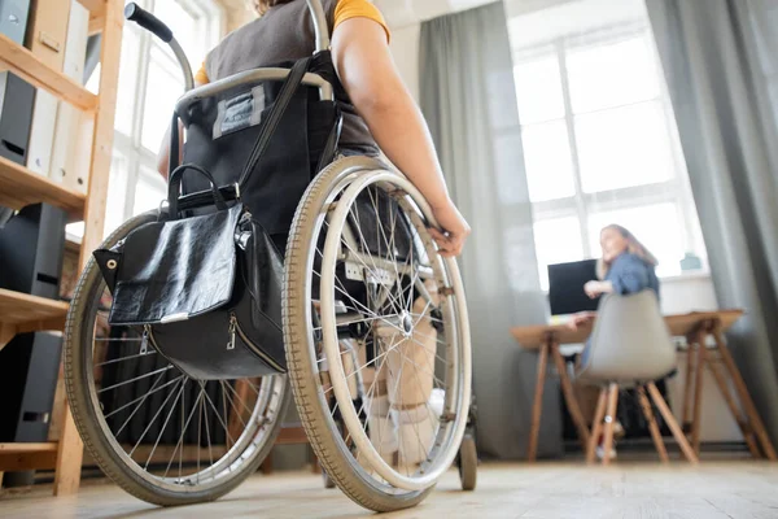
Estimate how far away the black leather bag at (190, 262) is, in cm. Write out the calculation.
Edge pixels: (196, 165), (196, 379)
Real span ≈ 31.4 cm
Span in the image = 379 - 165 = 214 px
Focal length ≈ 540 px
Distance = focal length · real span / span in the image = 540 · 31.4 / 214 = 79.2 cm
